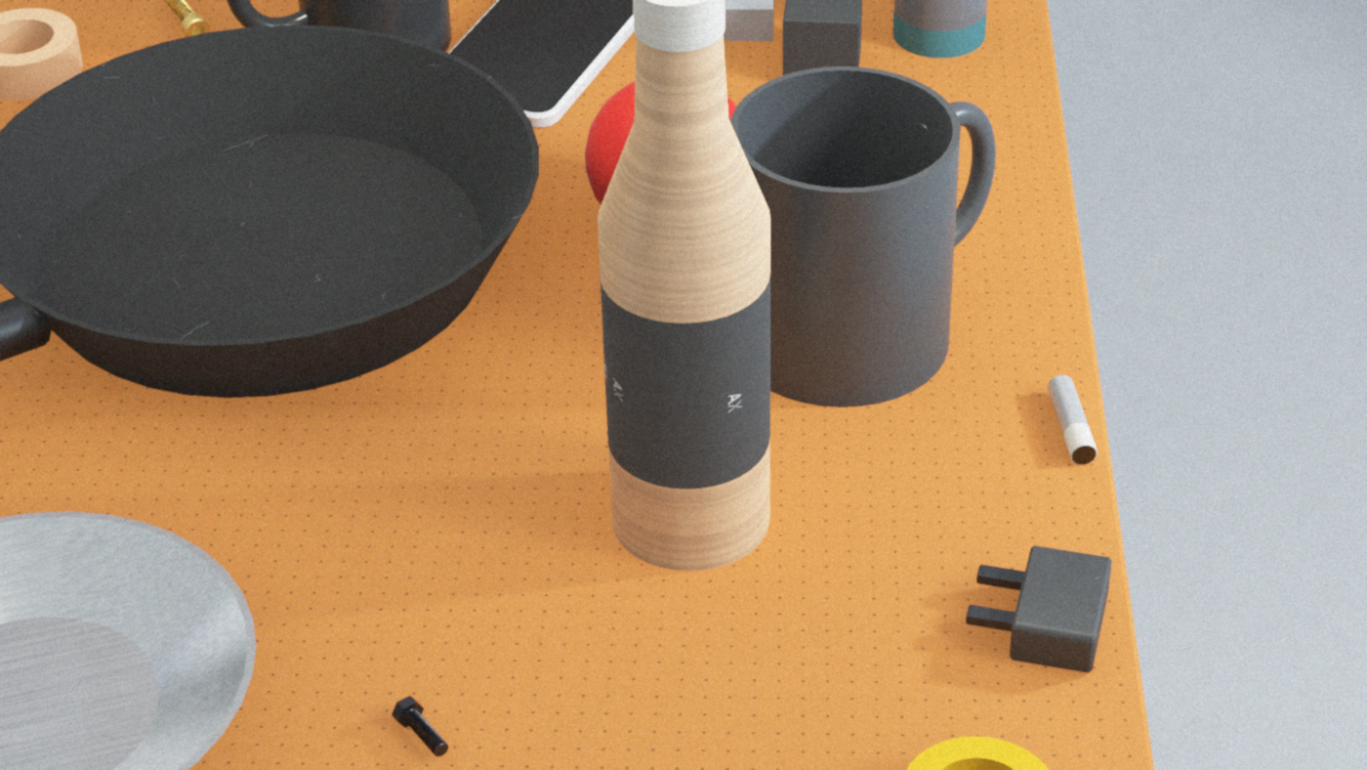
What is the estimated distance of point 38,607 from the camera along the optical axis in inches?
38.07

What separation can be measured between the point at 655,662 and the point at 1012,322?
24.5cm

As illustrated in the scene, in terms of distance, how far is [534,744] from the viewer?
917mm

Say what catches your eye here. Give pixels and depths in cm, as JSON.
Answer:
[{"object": "bottle", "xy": [685, 307], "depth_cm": 90.9}, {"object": "plug", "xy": [1050, 607], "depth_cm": 93.9}]

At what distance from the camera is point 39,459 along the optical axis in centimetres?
104.2

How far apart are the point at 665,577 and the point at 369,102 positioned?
1.083ft

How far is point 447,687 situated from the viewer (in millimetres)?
939

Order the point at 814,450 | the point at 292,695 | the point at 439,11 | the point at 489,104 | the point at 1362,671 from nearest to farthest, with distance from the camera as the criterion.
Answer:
the point at 292,695 → the point at 814,450 → the point at 489,104 → the point at 439,11 → the point at 1362,671

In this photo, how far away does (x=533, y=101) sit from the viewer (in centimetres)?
122.5

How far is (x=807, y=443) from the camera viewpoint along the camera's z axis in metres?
1.041

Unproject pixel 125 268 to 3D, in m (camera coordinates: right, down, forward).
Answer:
(-0.238, -0.050, 1.135)

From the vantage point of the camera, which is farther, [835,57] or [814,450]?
[835,57]

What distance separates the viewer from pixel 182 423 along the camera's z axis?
1058 mm

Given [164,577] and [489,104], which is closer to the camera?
[164,577]

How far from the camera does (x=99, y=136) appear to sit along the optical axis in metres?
1.183

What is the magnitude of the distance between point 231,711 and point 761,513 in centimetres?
21.2

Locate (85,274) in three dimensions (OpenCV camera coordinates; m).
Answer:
(-0.255, -0.047, 1.132)

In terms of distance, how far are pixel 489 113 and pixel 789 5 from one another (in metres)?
0.162
